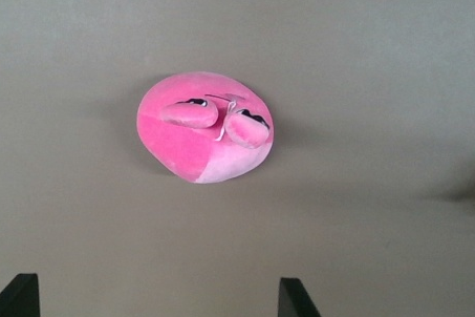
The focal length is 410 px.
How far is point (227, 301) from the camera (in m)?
0.688
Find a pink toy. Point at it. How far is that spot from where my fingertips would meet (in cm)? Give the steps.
Where the fingertips would meet: pixel (158, 303), depth ≈ 16.4 cm
Pink toy: pixel (203, 123), depth ≈ 44.3 cm
Ahead = object depth − fingertip depth = 44.3 − 16.4 = 27.9 cm
Right of the fingertips ≈ 3.2 cm
Down from the fingertips ≈ -9.0 cm
Total distance = √(ahead² + right² + down²) = √(27.9² + 3.2² + (-9.0)²) = 29.5 cm
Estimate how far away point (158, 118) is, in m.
0.510
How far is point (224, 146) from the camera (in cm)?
49.2
